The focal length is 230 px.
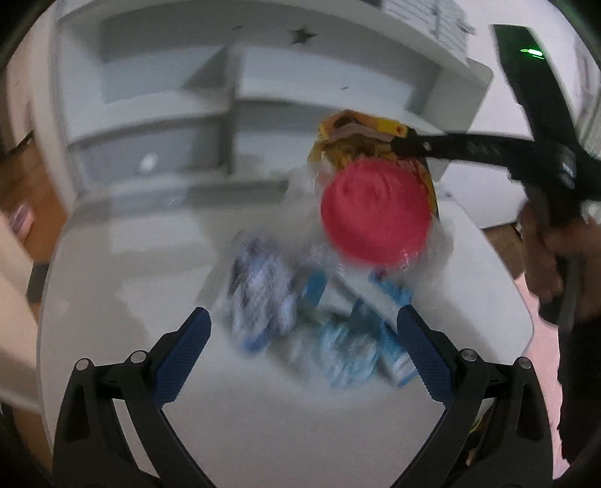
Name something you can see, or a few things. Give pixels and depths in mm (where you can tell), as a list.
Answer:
- blue-and-white packets (263, 300): 189 mm
- red lid (376, 214)

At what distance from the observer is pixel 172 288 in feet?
0.654

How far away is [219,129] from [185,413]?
0.326 meters

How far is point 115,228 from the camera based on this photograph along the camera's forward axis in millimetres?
221

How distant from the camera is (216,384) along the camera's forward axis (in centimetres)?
15.6

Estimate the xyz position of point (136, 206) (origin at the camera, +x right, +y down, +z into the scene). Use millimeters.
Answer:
(-223, -50, 251)

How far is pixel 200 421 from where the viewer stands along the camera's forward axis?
130 mm

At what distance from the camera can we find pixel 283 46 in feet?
0.966

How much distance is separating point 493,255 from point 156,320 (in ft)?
1.900

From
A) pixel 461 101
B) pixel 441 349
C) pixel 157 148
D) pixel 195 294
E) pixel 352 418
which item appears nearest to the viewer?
pixel 441 349

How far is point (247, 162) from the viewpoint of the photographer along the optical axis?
35.7 cm

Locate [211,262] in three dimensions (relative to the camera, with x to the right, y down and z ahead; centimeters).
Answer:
(-9.5, 2.0, 23.0)

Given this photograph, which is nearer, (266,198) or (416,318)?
(416,318)

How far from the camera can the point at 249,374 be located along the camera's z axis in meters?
0.168

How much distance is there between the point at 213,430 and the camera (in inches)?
5.05

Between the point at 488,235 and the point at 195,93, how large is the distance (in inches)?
94.23

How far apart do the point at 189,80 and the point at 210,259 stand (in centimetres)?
31.8

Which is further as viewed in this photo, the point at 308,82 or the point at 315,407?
the point at 308,82
